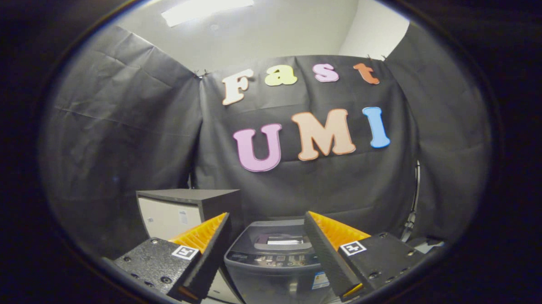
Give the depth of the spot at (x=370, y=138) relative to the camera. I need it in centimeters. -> 78.4 cm or so.
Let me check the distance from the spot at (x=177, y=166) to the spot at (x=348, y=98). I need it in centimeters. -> Roughly 121.2 cm.
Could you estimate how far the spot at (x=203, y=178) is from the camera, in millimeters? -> 942 mm, roughly.
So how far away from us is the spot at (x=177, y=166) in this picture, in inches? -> Its depth is about 30.7 in.
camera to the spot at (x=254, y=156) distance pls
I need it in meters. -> It's roughly 0.900 m from the lens.
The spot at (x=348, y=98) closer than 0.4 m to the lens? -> No.
